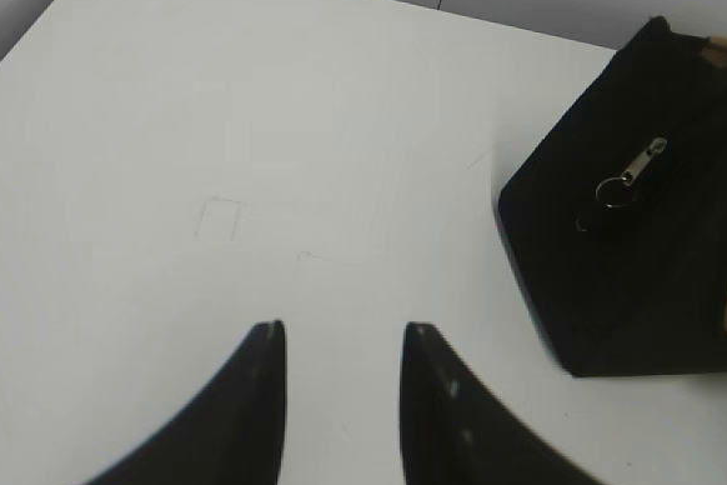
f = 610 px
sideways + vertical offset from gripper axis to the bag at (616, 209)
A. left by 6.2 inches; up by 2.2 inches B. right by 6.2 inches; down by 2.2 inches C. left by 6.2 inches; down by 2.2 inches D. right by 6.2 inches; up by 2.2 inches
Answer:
B
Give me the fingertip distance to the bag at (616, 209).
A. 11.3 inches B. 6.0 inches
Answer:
A
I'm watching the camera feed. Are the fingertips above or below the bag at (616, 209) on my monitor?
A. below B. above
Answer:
A
